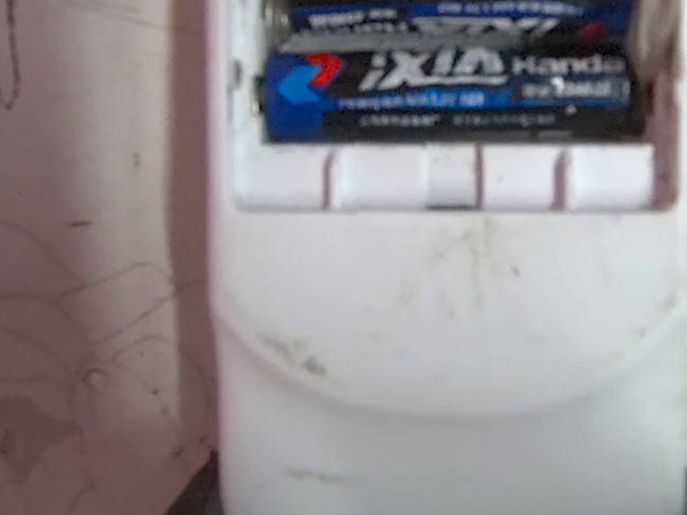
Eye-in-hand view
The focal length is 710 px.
### Which of pixel (404, 393) and pixel (175, 353) is the camera farther from? Use a full sentence.
Comparing pixel (175, 353) and pixel (404, 393), the more distant object is pixel (175, 353).

### Which of the white plastic remote control at (441, 364) and pixel (28, 512) is the camera farther from? Use a full sentence.
Comparing pixel (28, 512) and the white plastic remote control at (441, 364), the more distant object is pixel (28, 512).

### Which of pixel (54, 308) and pixel (328, 447) is the camera farther from? Use a full sentence.
Comparing pixel (328, 447) and pixel (54, 308), the more distant object is pixel (54, 308).

### Estimate the camera's range to pixel (522, 357). In cm, please. Use a full sentence.
The z-distance from the camera to pixel (522, 357) is 7.8 cm.

### Tell me how far into the scene pixel (427, 29) sits, measured from the camera. In cm, please. Use a full sentence.
Along the camera's viewing axis, pixel (427, 29) is 7.8 cm out.

